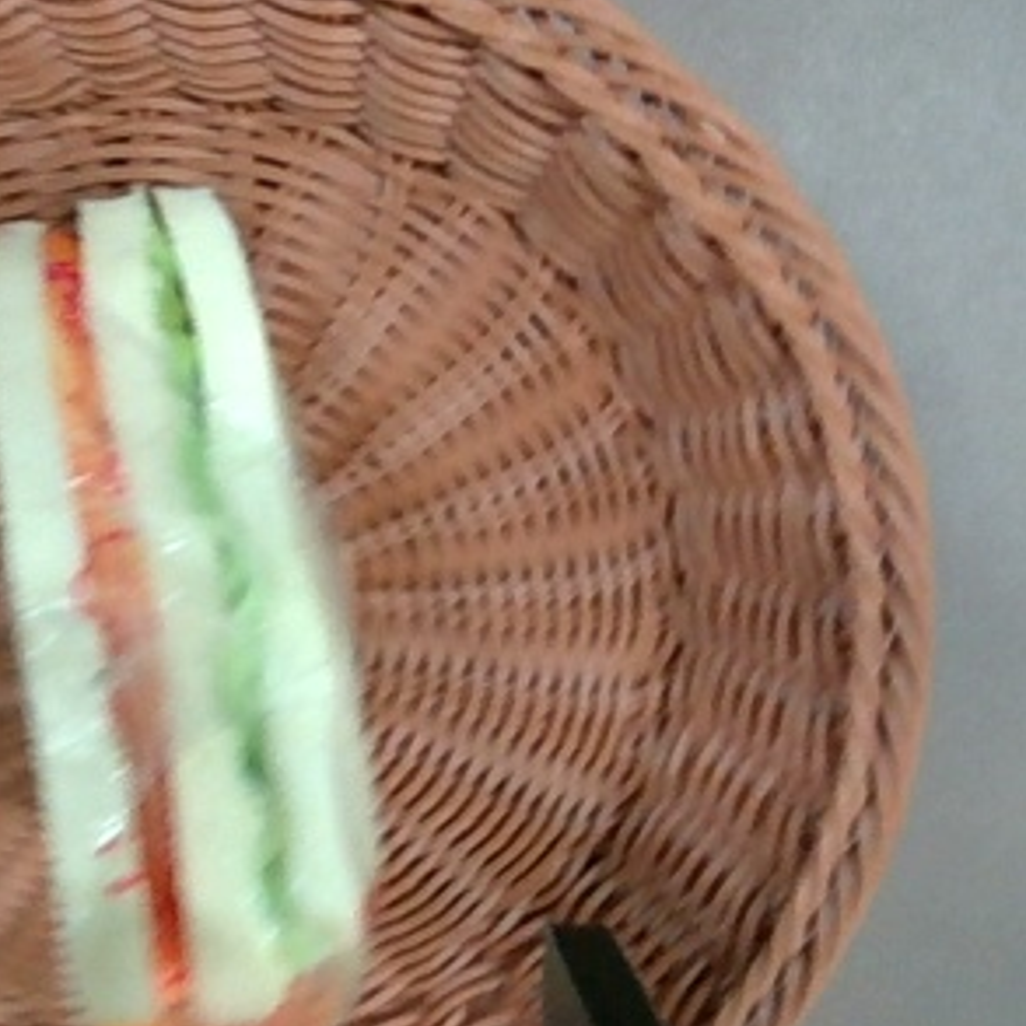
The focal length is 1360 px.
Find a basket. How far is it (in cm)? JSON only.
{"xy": [670, 351], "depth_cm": 27.0}
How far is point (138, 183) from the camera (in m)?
0.275
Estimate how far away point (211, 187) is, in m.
0.274
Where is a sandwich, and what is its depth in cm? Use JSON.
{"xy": [176, 642], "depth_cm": 20.6}
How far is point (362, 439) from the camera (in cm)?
28.8
